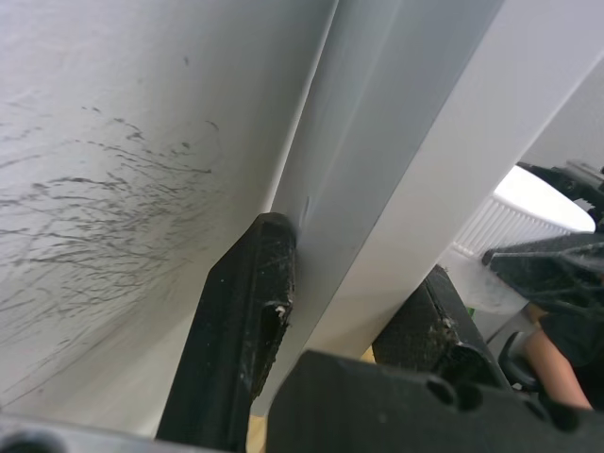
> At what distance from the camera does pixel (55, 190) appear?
about 6.6cm
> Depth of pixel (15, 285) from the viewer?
about 7.2cm
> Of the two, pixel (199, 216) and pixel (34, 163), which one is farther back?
pixel (199, 216)
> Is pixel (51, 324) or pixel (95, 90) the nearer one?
pixel (95, 90)
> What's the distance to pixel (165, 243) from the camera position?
about 10.3cm
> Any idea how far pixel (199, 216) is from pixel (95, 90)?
about 5.0cm
